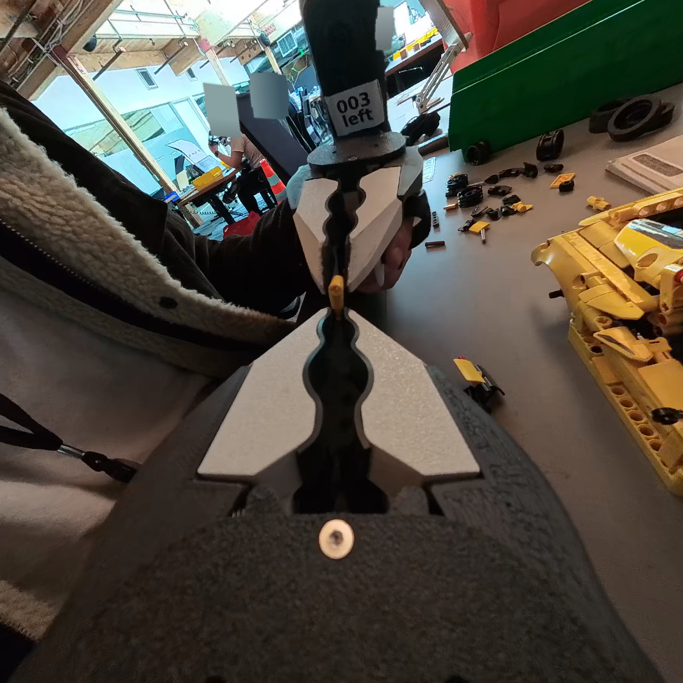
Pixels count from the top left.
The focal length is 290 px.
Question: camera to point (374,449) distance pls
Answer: 0.069 m

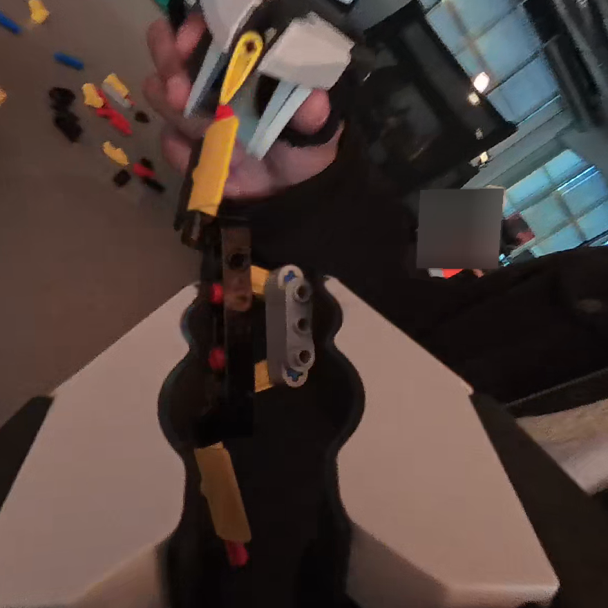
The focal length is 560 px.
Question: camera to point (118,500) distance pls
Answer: 0.072 m

